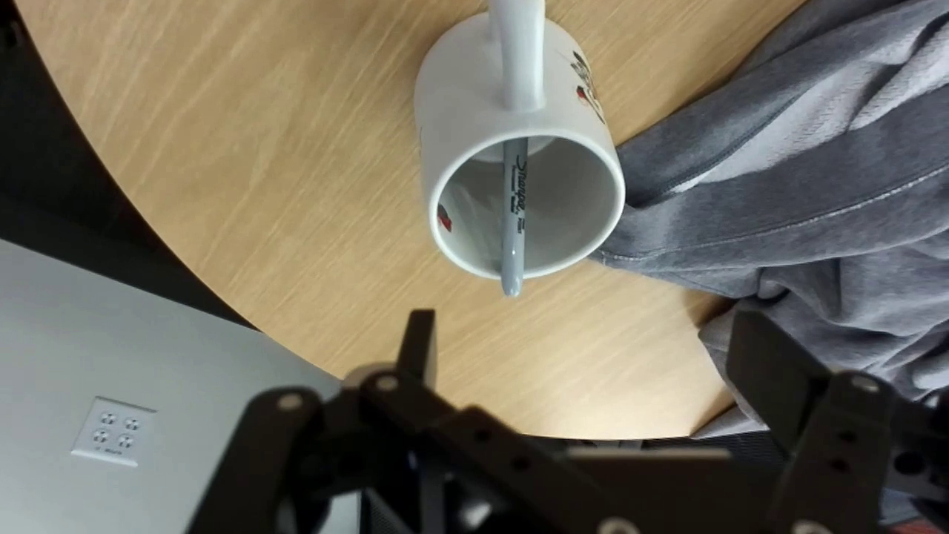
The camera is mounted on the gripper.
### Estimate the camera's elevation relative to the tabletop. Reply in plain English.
It's 0.283 m up.

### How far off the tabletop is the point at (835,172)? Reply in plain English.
It's 0.038 m up.

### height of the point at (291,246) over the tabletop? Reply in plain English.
Its height is 0.000 m.

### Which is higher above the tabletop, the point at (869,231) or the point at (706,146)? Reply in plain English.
The point at (869,231) is higher.

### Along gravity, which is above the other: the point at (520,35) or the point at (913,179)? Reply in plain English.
The point at (520,35) is higher.

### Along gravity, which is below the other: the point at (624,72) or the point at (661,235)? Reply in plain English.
The point at (624,72) is lower.

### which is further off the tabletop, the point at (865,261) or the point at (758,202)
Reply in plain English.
It's the point at (865,261).

